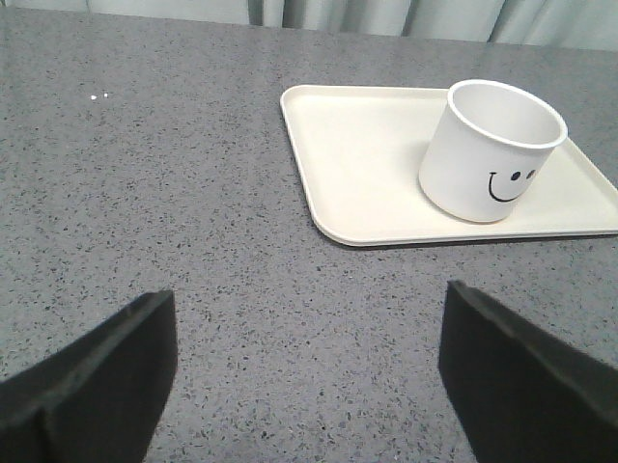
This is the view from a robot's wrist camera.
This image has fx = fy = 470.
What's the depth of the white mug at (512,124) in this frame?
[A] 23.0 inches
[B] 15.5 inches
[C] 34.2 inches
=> B
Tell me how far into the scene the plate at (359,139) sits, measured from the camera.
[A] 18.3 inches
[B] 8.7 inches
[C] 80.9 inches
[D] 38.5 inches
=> A
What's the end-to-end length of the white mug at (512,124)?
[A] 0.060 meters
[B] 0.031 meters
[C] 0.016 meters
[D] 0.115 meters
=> D
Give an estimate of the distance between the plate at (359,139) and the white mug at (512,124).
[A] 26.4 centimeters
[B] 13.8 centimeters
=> B
